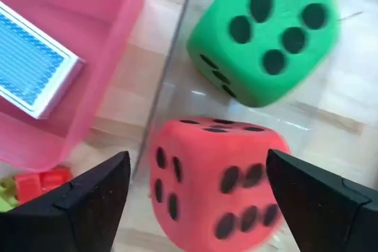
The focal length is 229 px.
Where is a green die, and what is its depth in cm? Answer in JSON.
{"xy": [263, 45], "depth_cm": 14.7}
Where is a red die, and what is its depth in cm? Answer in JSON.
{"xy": [215, 178], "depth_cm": 13.4}
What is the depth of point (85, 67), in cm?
21.7
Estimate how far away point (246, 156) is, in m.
0.140
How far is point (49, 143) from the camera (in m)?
0.215
